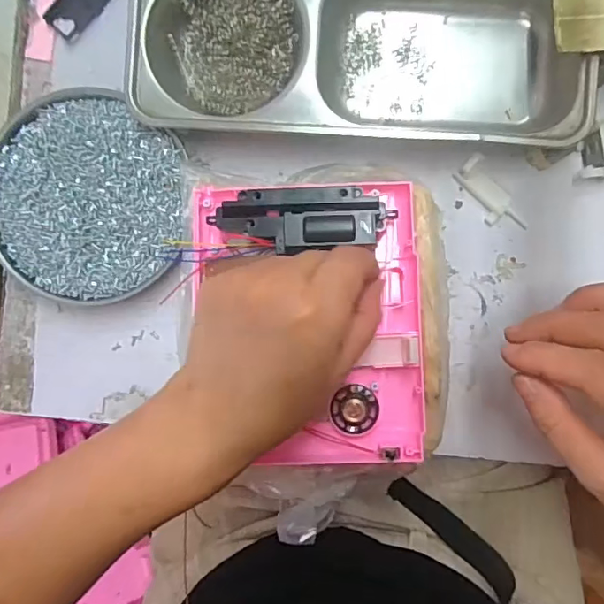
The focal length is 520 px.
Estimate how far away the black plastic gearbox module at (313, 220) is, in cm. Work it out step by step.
Edge pixels: (207, 224), (397, 215)
True size ≈ 10.9 cm
Size in pixels = √((397 − 207)² + (224 − 215)²) = 190 px
Distance from the camera = focal length × true size ÷ size in pixels = 520 × 10.9 ÷ 190 = 29.8 cm
